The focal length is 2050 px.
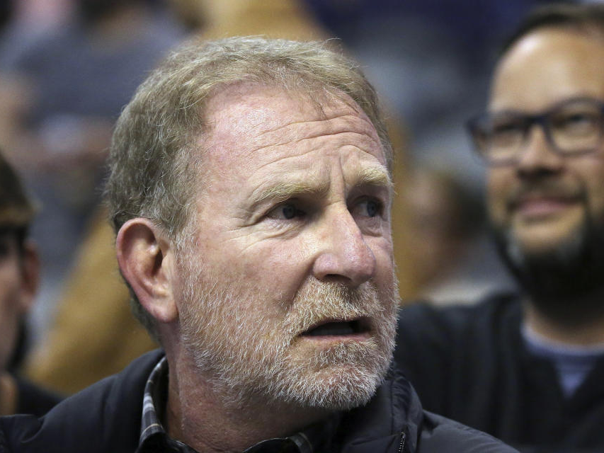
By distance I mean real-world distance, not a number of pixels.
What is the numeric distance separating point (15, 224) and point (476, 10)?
685cm

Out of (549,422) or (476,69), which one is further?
(476,69)

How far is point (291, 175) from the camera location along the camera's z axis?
5.02 metres

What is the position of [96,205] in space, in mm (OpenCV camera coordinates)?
(-1160, -118, 11575)

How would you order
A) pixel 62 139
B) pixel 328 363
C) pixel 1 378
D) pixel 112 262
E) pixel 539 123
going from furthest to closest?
pixel 62 139 > pixel 112 262 > pixel 539 123 > pixel 1 378 > pixel 328 363

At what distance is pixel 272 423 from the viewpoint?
5121 mm

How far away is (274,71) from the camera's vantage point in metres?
5.29

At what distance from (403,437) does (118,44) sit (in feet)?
23.9

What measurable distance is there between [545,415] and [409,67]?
635 cm

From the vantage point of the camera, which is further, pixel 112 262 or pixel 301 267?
pixel 112 262

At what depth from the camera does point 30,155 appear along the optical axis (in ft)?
41.8

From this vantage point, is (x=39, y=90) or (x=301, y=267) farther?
(x=39, y=90)

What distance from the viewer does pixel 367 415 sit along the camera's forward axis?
4.95 metres

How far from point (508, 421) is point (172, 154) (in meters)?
2.70

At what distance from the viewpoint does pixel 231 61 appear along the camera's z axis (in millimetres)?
5380

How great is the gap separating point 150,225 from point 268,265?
1.89 feet

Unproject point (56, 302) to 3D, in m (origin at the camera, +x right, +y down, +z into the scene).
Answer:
(-1.45, 0.45, 12.13)

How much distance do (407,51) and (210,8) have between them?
2.94 metres

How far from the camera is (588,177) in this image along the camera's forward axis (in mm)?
8019

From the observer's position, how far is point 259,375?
16.3 ft

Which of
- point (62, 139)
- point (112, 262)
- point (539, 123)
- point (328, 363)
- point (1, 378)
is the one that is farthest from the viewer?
point (62, 139)

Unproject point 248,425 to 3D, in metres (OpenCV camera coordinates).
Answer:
(-0.13, 0.50, 5.17)

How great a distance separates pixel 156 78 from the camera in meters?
5.71
